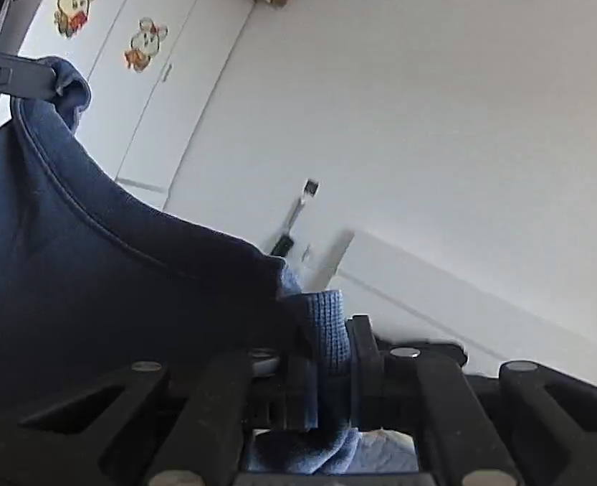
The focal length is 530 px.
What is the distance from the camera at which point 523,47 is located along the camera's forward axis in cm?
195.0

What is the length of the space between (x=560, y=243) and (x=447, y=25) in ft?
3.492

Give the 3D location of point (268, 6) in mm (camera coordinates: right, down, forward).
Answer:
(-176, -1268, 2679)

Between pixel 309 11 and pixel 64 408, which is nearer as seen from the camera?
pixel 64 408

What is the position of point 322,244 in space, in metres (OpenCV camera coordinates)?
(0.108, 0.006, 2.373)

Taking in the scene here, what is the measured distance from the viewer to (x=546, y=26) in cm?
189.9

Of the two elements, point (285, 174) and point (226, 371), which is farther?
point (285, 174)

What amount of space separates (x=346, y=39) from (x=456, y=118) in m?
0.700

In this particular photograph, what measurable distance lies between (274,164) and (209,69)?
0.676m

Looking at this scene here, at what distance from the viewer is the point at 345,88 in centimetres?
238.6

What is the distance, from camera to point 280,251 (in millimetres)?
2438

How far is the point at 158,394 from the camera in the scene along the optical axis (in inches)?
3.26

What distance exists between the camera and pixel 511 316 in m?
1.847

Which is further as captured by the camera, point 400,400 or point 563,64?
point 563,64

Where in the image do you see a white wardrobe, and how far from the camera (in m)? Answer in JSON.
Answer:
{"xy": [139, 62], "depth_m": 2.359}

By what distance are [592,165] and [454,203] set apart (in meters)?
0.580

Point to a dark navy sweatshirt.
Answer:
[52,276]

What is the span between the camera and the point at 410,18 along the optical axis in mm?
2232

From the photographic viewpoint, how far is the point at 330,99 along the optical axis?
2.427 m
